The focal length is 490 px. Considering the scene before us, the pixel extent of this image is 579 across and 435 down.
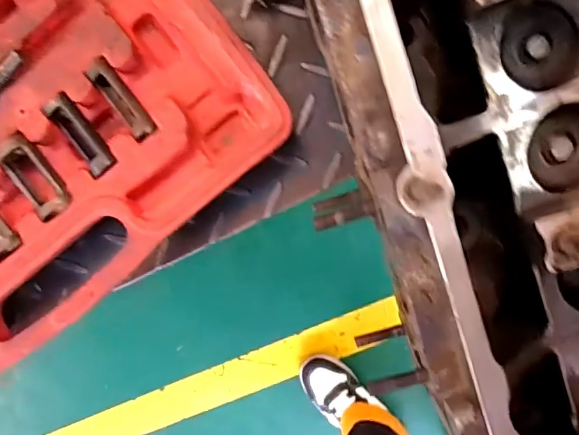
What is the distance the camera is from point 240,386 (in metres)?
1.056

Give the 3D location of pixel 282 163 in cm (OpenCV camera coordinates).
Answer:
(-0.5, -3.3, 30.5)

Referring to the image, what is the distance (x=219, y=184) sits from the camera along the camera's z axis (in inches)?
10.95

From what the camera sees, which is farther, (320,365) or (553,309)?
(320,365)

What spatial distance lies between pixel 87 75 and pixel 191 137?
6.8 cm

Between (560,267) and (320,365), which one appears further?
(320,365)

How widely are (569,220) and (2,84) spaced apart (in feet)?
0.948

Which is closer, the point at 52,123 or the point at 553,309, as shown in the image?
the point at 553,309

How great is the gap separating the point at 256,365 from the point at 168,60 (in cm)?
86.7

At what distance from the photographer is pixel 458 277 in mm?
172

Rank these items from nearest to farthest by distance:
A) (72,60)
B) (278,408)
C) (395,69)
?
1. (395,69)
2. (72,60)
3. (278,408)

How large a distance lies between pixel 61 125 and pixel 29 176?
0.040 metres

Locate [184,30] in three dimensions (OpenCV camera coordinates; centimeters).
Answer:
(-6.1, -10.6, 27.9)

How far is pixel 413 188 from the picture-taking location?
0.168 metres

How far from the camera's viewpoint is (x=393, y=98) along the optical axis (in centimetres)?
16.5

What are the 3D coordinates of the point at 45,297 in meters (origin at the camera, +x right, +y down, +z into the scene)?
(-0.168, 0.055, 0.321)

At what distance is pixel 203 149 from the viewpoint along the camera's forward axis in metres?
0.296

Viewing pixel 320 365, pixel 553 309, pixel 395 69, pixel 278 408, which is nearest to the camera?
pixel 395 69

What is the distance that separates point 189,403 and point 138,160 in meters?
0.895

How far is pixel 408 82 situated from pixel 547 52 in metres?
0.067

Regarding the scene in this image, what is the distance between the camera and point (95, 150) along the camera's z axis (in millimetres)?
280

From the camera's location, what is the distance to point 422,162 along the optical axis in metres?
0.167

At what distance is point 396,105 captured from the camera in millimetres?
166
